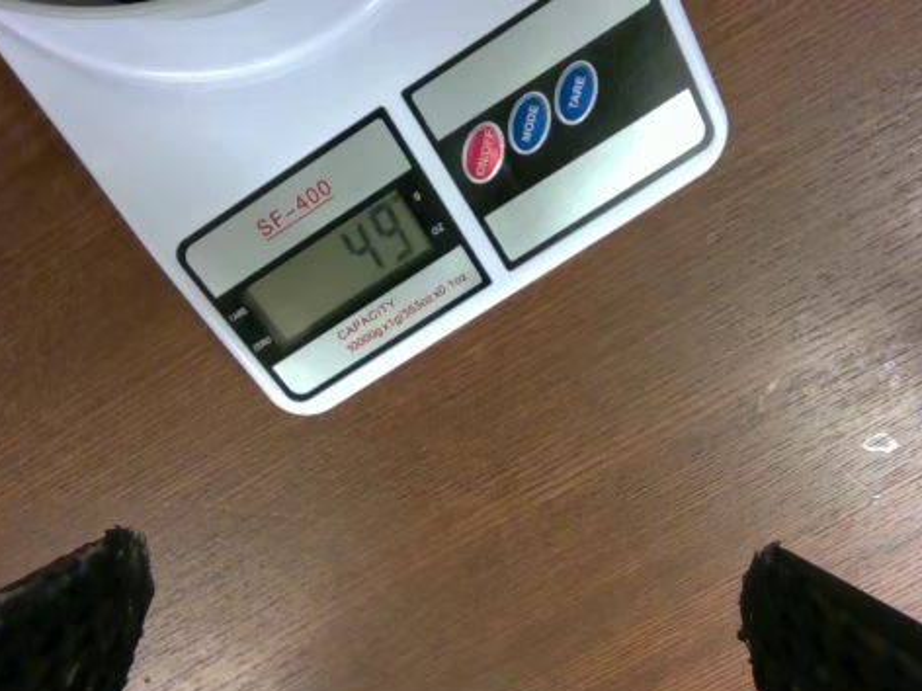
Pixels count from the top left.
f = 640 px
The straight-line distance between the gripper tips and the scale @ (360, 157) is 11 cm.
The straight-line distance between the gripper tips and the display is 10 cm.
